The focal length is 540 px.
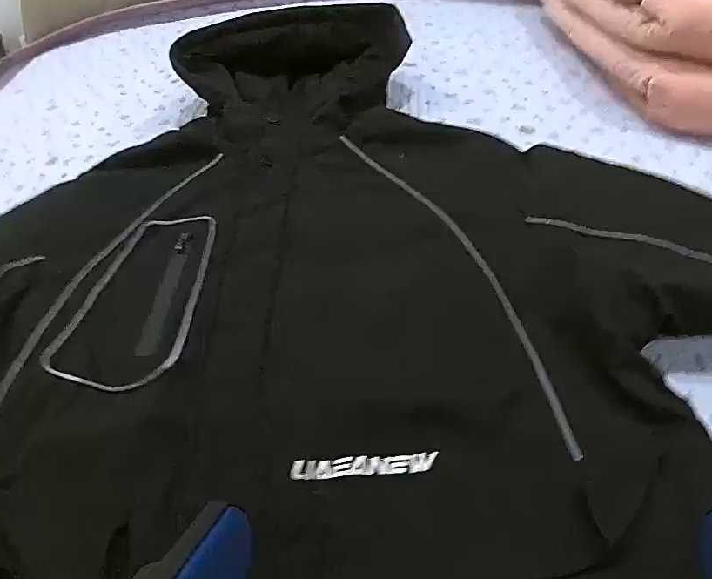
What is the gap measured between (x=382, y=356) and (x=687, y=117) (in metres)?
0.510

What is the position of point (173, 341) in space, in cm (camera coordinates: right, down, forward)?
(-12.6, 3.2, 35.1)

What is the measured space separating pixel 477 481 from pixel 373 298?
14.5 centimetres

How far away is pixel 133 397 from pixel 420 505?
0.192m

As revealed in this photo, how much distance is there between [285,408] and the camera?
30.0 cm

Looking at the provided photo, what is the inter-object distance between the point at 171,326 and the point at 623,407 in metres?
0.299

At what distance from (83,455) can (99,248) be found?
0.675 ft

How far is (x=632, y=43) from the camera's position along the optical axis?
0.579m

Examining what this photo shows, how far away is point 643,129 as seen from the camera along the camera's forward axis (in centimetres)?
57.8

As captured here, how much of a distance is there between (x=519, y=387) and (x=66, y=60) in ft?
3.683

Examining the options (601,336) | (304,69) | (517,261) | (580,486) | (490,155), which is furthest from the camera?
(304,69)

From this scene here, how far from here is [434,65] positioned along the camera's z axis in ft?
2.342

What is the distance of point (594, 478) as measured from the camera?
23.9cm

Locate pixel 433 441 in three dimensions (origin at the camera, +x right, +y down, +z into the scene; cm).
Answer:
(4.0, 8.0, 27.4)

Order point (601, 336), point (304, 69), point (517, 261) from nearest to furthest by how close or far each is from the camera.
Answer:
1. point (601, 336)
2. point (517, 261)
3. point (304, 69)

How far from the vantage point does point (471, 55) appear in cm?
74.7

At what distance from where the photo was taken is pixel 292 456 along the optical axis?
27.6 cm

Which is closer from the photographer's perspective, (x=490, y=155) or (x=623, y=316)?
(x=623, y=316)

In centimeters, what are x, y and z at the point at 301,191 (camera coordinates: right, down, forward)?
(-4.8, -8.3, 45.2)

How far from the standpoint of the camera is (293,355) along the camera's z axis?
12.94 inches

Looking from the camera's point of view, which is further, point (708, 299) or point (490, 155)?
point (490, 155)

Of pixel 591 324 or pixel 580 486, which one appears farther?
pixel 591 324

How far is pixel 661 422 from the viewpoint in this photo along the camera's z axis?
258mm
